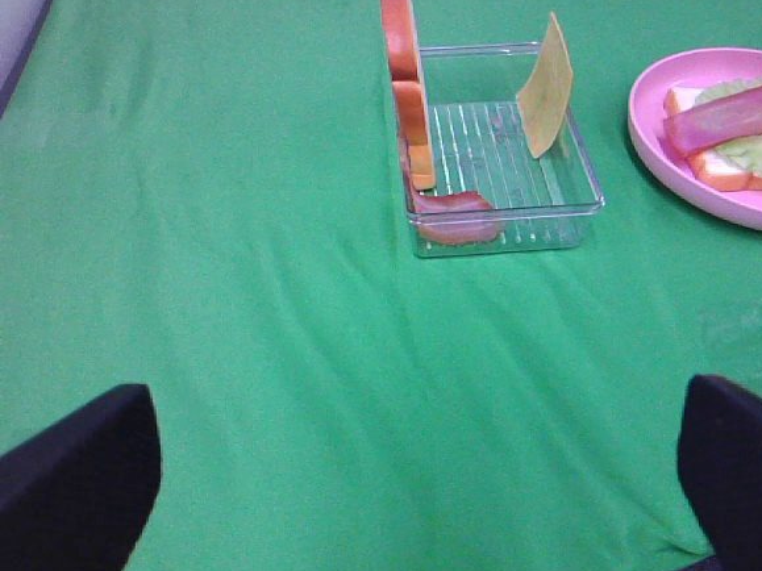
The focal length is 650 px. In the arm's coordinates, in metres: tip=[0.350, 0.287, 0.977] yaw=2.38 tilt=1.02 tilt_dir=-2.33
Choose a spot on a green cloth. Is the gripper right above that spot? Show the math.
Green cloth: pixel (392, 424)
Going straight down, the gripper lands: below the image
Offset right in the image: about -0.008 m
Offset up in the image: about 0.106 m
Image right, in the arm's axes = (cos(yaw), sin(yaw)) = (cos(2.38), sin(2.38)) = (-0.724, 0.690)
Image up, in the arm's axes = (-sin(yaw), cos(yaw)) = (-0.690, -0.724)
Move = offset right * image right + offset up * image up = -0.008 * (-0.724, 0.690) + 0.106 * (-0.690, -0.724) = (-0.067, -0.082) m
New position = tip + move = (0.350, 0.287) + (-0.067, -0.082) = (0.283, 0.205) m
Distance to move = sqrt((-0.067)^2 + (-0.082)^2) = 0.106 m
Lined up (within 0.02 m)? 0.106 >= 0.02, so no
